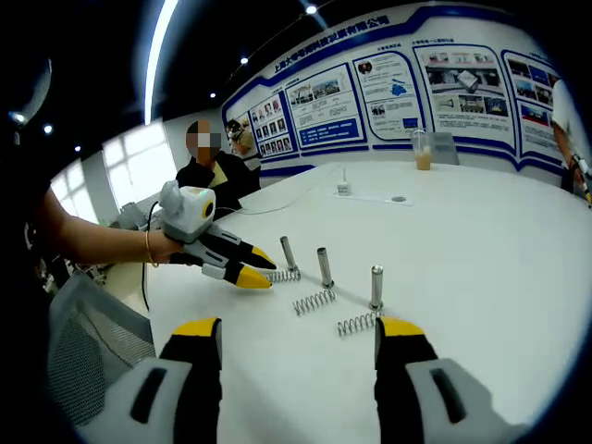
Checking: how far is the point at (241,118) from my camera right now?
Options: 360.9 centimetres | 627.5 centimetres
360.9 centimetres
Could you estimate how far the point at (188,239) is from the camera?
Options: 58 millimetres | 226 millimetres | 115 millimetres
226 millimetres
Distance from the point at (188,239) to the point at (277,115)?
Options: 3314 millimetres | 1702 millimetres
3314 millimetres
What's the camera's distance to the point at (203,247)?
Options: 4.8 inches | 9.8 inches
9.8 inches
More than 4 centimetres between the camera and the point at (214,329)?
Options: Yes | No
Yes
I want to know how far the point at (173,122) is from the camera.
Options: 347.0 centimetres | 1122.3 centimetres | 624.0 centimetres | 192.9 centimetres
347.0 centimetres
